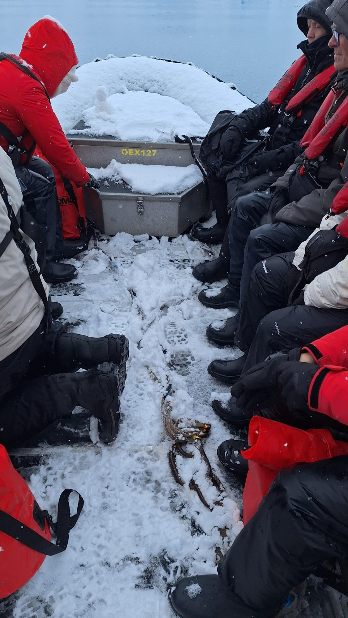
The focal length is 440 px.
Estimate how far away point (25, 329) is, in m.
1.338
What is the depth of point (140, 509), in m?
1.396
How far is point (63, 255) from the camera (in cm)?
246.4
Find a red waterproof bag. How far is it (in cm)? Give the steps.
Position in the image: (69, 205)
Opposite edges: (38, 146), (80, 237)
Apparent size = √((80 − 38)² + (237 − 146)²) = 100 px
Actual size ≈ 54.7 cm
Depth = focal length × actual size ÷ apparent size = 440 × 54.7 ÷ 100 = 240.7 cm
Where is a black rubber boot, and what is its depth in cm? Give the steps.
Position in the image: (89, 396)
Opposite edges: (47, 375), (119, 412)
Apparent size = √((119 − 47)² + (412 − 375)²) = 81 px
Actual size ≈ 26.6 cm
Depth = focal length × actual size ÷ apparent size = 440 × 26.6 ÷ 81 = 144.5 cm
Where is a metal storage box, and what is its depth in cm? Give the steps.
Position in the image: (132, 204)
Opposite edges: (67, 136), (197, 220)
Apparent size = √((197 − 67)² + (220 − 136)²) = 155 px
Actual size ≈ 90.3 cm
Depth = focal length × actual size ÷ apparent size = 440 × 90.3 ÷ 155 = 256.3 cm
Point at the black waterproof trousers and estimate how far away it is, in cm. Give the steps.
Position in the image: (256, 239)
Opposite edges: (239, 309), (270, 194)
Apparent size = √((270 − 239)² + (309 − 194)²) = 119 px
Actual size ≈ 50.8 cm
Depth = focal length × actual size ÷ apparent size = 440 × 50.8 ÷ 119 = 187.8 cm
